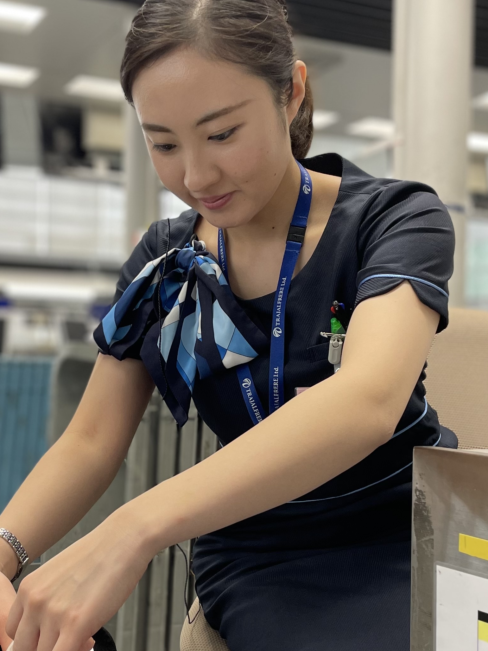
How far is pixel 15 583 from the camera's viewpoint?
0.93 metres

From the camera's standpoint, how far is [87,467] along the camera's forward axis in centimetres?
100

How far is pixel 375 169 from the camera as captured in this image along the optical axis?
6450mm

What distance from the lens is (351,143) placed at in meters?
8.92

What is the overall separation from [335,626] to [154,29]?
24.0 inches

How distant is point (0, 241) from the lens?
49.3 feet

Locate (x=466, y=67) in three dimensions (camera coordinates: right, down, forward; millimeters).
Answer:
(780, -907, 3241)

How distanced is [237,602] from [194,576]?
0.19 m

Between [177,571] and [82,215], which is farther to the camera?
[82,215]

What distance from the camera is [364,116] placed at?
799cm

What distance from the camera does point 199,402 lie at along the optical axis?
40.7 inches

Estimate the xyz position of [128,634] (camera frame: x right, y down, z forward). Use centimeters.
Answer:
(-19, 51, 142)

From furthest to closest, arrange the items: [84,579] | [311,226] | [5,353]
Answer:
[5,353], [311,226], [84,579]

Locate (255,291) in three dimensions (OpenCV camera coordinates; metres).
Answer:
(0.01, -0.04, 1.02)

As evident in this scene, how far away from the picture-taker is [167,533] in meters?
0.68

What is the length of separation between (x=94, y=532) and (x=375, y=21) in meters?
5.74

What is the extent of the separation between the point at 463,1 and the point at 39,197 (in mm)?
13027

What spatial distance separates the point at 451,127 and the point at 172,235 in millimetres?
2249

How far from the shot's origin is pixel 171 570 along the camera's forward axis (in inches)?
58.7

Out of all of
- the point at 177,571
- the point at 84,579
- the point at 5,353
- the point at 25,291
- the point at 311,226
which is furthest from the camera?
the point at 25,291

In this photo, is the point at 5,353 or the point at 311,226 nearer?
the point at 311,226

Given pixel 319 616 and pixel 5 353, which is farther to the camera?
pixel 5 353

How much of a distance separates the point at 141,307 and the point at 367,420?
382 millimetres
